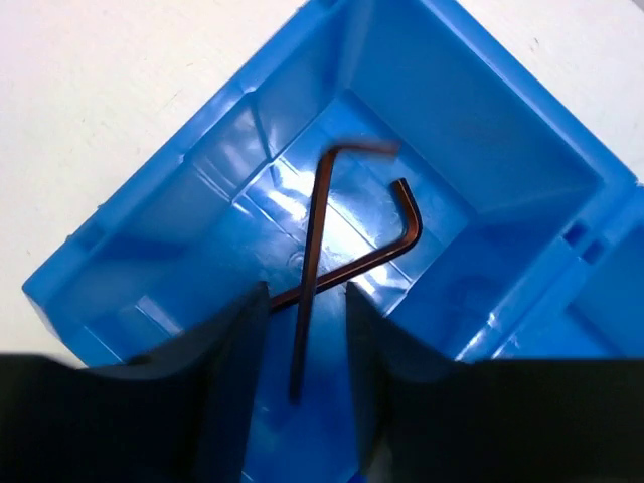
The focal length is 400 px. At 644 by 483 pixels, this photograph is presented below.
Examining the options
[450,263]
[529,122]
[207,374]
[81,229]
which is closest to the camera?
[207,374]

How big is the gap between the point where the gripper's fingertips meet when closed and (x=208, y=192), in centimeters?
8.9

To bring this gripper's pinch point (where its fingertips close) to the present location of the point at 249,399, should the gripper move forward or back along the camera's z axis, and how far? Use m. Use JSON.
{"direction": "back", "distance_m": 0.034}

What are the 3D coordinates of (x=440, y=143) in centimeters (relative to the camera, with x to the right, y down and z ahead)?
(7.2, -6.3, 23.9)

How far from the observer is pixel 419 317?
8.82 inches

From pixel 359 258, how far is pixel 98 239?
0.159m

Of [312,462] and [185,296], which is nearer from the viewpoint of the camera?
[312,462]

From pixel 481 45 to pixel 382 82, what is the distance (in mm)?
76

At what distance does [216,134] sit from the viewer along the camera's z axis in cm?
16.1

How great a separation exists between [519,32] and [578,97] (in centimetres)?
6.2

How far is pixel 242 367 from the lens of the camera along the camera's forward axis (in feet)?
0.339

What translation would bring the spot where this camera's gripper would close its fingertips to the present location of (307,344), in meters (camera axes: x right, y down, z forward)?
(-0.004, 0.048, 0.111)

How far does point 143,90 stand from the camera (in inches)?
10.22

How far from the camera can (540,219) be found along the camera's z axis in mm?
189

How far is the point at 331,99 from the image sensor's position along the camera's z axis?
258 millimetres

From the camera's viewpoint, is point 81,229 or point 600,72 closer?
point 81,229

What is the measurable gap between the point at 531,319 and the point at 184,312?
20.0 cm

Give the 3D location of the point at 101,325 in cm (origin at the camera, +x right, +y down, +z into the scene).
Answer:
(-12.0, 4.2, 21.2)

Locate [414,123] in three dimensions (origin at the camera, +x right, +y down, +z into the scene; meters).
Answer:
(0.056, -0.076, 0.241)

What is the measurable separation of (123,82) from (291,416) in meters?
0.247

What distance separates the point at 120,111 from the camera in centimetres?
25.8

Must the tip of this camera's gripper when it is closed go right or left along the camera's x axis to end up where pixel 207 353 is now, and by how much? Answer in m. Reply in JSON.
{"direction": "left", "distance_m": 0.017}

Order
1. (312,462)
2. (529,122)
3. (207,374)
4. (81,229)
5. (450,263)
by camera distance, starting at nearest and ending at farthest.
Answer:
(207,374), (81,229), (529,122), (312,462), (450,263)

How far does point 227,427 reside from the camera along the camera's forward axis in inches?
3.53

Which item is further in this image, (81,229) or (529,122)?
(529,122)

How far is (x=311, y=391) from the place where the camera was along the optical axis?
0.851 ft

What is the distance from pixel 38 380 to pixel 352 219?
23.7 centimetres
